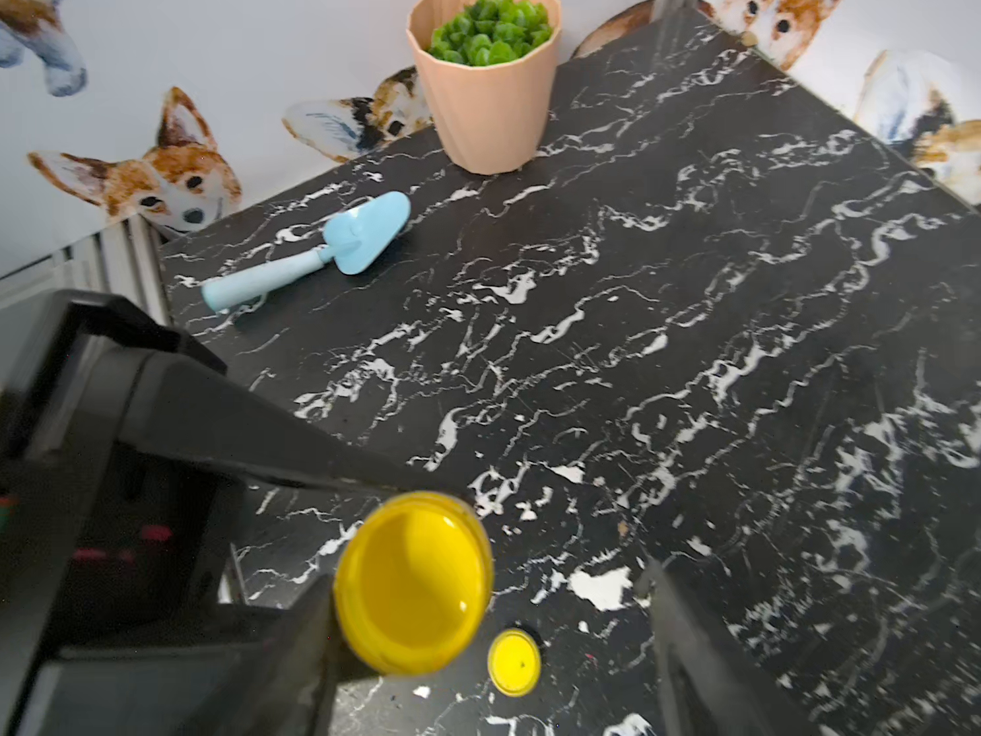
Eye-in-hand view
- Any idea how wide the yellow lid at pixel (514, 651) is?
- 0.033 m
